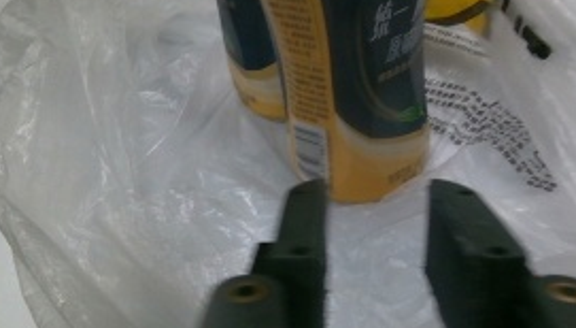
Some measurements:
Find a dark-labelled bottle. Give the pixel, then the depth in centimeters.
Answer:
(356, 52), 13.7 cm
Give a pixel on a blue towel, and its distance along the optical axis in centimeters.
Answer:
blue towel not visible
